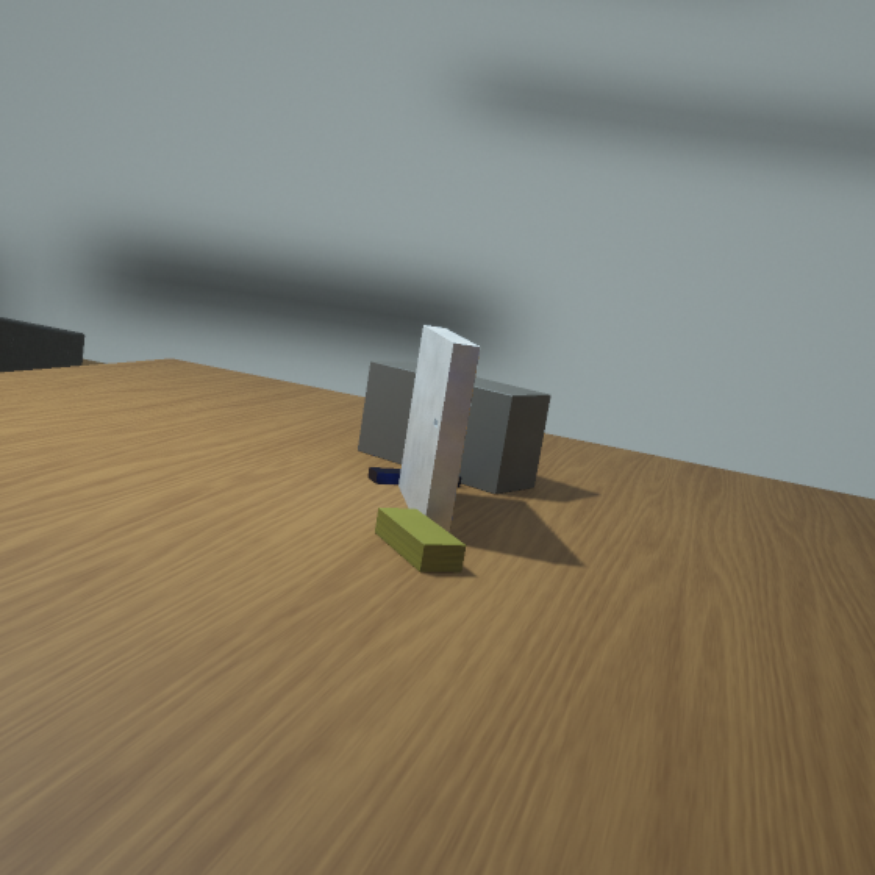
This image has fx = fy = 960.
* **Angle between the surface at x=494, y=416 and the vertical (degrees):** 0 degrees
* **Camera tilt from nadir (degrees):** 80 degrees
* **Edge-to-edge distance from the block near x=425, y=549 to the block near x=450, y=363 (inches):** 0.2 inches
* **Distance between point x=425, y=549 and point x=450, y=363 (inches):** 5.7 inches
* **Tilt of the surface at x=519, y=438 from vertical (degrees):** 0 degrees
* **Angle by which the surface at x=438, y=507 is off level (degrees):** 90 degrees
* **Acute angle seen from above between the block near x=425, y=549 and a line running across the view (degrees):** 65 degrees
